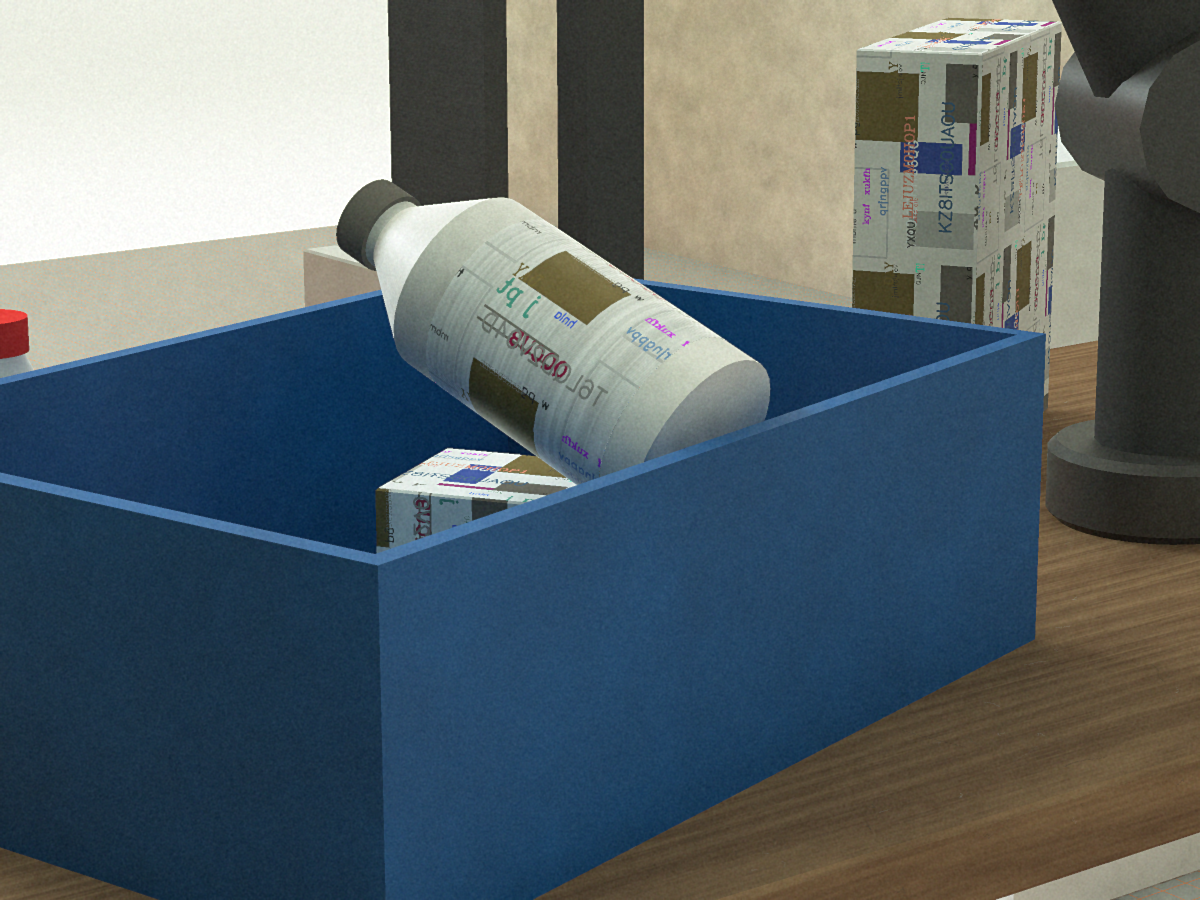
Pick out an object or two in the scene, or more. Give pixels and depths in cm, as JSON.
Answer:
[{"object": "box", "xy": [958, 173], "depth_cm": 129.4}]

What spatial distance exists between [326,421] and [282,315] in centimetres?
5.0

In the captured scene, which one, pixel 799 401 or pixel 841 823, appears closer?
pixel 841 823

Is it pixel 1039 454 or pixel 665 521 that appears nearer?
pixel 665 521

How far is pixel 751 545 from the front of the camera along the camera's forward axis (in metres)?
0.922

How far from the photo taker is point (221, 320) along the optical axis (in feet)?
17.440

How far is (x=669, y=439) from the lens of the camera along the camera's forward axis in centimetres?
92.0

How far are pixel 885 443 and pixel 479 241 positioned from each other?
0.514 feet

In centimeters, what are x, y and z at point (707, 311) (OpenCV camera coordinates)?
(4.3, -5.6, 114.9)

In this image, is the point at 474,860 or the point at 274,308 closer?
the point at 474,860

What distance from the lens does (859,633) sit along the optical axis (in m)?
0.986

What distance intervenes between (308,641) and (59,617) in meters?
0.102

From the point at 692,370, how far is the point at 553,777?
14.7cm

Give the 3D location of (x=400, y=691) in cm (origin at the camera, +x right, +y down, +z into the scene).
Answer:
(-5.5, 6.7, 78.7)

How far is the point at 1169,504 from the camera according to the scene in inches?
47.81

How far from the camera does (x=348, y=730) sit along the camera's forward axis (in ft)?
2.594

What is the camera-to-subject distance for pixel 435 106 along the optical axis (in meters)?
3.713

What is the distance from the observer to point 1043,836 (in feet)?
3.056
